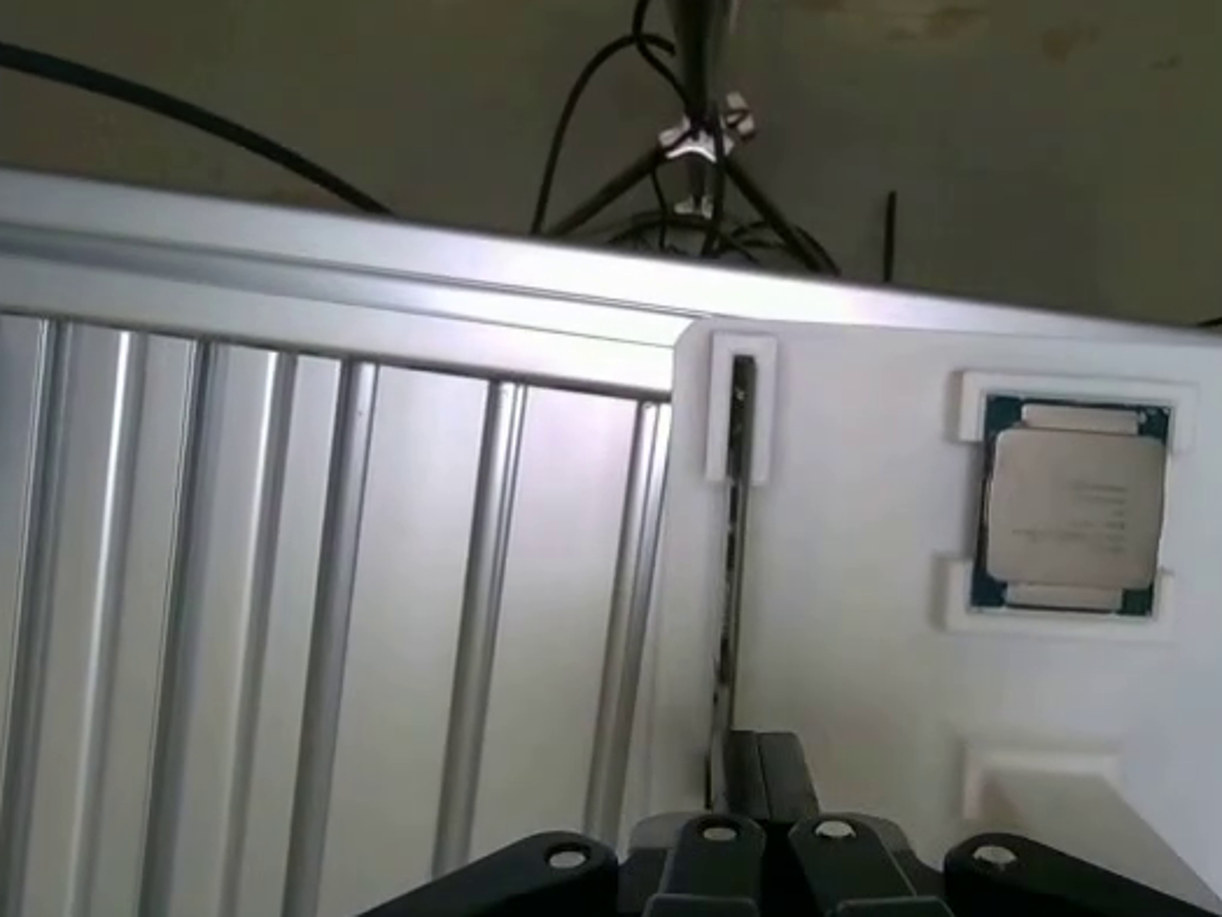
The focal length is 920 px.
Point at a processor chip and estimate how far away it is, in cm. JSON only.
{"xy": [1073, 472], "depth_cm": 22.1}
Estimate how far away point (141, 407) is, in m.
0.242
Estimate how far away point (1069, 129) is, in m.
1.091
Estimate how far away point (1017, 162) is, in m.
1.090
